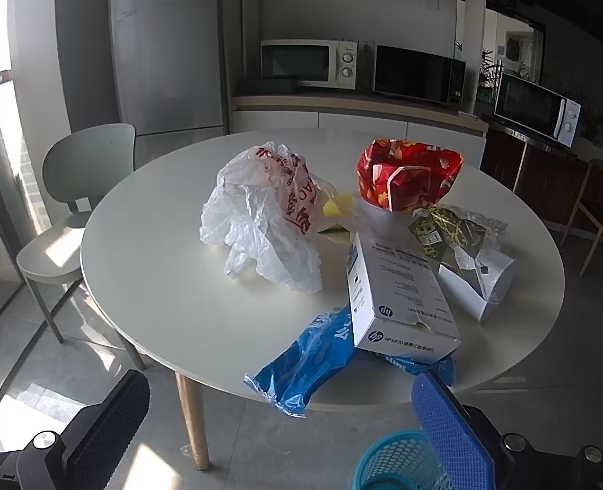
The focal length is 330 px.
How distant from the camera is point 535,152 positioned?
1.737 meters

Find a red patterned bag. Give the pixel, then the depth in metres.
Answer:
[407,172], 0.281 metres

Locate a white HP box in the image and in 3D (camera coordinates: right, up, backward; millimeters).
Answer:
[396, 300], at (68, -38, -221)

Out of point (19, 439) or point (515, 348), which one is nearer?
point (515, 348)

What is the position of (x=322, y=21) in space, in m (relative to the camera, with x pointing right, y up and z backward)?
(0.141, 1.274, -1.529)

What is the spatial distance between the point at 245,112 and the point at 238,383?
1.403m

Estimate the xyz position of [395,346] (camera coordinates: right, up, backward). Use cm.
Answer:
(6.5, -6.8, -20.9)

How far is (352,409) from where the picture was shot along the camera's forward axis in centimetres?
20.2

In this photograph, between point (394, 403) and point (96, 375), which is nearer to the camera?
point (394, 403)

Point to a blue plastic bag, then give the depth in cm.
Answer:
(307, 357), 20.9 cm

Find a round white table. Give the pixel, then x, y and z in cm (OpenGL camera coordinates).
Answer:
[148, 252], at (-17.9, -0.5, -35.2)

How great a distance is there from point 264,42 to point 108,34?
796mm

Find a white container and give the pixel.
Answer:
(481, 278)

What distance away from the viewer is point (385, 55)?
1.299 m

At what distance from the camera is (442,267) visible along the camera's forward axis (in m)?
0.281

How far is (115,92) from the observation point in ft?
4.364

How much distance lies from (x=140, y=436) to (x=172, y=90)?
4.447 feet

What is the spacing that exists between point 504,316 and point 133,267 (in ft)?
1.302

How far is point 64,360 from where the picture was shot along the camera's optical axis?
3.260 feet

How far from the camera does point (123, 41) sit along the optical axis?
107.6 cm

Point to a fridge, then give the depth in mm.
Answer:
(168, 50), 1132 mm

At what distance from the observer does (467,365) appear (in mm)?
230

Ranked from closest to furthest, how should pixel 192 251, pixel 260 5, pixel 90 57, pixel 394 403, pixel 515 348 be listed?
pixel 394 403
pixel 515 348
pixel 192 251
pixel 90 57
pixel 260 5
